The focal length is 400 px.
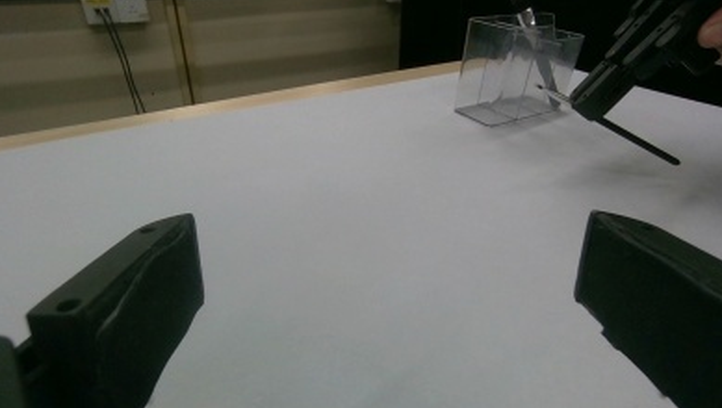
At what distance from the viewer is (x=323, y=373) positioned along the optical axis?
0.605ft

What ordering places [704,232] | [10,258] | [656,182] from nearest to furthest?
[10,258] < [704,232] < [656,182]

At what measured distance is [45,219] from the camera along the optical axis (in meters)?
0.266

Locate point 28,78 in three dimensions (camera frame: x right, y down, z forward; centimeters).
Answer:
(-96.3, -36.4, 112.1)

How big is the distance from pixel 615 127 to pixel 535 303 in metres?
0.198

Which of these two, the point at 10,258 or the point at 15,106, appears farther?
the point at 15,106

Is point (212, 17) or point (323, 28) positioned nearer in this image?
point (212, 17)

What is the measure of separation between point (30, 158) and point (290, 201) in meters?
0.233

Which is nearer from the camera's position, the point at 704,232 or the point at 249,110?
the point at 704,232

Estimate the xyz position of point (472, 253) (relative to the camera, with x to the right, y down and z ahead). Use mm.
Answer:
(71, 32, 261)

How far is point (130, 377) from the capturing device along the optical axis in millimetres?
61

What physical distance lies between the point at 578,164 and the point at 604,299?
32.6cm

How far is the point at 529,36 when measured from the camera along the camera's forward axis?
390mm

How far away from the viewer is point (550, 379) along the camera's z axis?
0.189 m

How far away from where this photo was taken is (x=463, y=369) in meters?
0.190

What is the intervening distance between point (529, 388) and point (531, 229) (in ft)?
0.423

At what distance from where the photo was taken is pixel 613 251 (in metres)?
0.084

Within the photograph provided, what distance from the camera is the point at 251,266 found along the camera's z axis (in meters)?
0.240

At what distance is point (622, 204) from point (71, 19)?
55.86 inches

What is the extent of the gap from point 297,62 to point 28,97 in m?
0.916

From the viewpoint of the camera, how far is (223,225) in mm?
271

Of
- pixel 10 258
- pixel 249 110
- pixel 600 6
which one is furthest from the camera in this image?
pixel 600 6

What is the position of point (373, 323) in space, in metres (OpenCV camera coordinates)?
(0.007, 0.062, 0.210)
